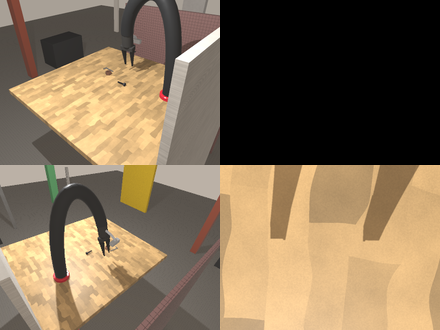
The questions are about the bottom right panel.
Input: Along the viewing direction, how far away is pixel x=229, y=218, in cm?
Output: 16.9 centimetres
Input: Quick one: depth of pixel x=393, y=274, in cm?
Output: 17.5 centimetres
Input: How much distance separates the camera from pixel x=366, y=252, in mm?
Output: 173 millimetres
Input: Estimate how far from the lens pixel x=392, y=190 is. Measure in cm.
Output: 16.9 centimetres
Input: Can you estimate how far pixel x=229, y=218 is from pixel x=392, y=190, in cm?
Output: 8.4 centimetres
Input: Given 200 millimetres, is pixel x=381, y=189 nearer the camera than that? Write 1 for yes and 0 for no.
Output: 1
